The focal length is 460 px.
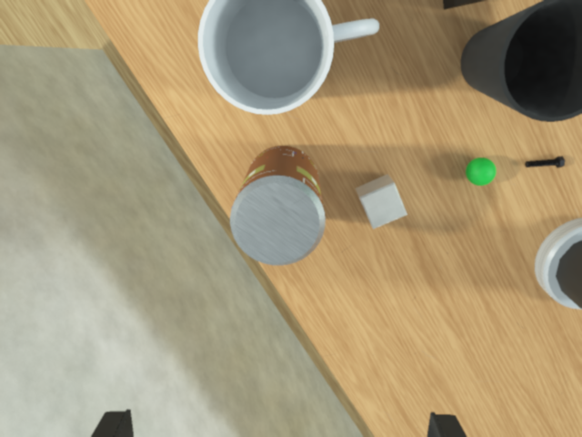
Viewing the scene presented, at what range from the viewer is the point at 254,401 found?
84.2cm

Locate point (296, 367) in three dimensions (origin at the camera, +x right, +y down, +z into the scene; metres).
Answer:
(0.012, 0.368, 1.140)

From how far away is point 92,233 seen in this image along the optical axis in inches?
25.56

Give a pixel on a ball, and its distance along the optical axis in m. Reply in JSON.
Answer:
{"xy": [480, 171], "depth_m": 0.400}

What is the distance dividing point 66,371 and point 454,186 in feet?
1.436

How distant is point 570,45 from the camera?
0.328 meters

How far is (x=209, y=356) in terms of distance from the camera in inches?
30.59

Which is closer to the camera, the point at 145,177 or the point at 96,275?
the point at 96,275

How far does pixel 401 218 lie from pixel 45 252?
0.413 m

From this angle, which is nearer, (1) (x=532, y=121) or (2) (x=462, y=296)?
(1) (x=532, y=121)

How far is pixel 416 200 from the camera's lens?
435 mm

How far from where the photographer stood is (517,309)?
1.544ft

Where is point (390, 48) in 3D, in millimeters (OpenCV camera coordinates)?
(85, -144, 391)

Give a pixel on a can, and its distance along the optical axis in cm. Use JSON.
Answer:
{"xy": [279, 208], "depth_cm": 31.1}

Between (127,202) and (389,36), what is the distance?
55.3 cm

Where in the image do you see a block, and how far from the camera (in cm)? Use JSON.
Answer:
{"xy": [381, 201], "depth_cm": 40.1}

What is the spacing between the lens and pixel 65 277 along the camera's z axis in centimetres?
55.5

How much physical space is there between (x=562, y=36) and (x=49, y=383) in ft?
1.781

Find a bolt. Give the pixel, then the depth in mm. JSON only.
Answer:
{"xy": [546, 162], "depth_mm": 414}

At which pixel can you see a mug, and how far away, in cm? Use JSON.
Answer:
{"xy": [271, 50], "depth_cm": 38.9}

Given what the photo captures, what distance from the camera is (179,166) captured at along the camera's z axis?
1.103m

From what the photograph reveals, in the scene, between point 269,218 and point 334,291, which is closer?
point 269,218

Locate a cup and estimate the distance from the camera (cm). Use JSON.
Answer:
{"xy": [531, 61], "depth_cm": 37.6}
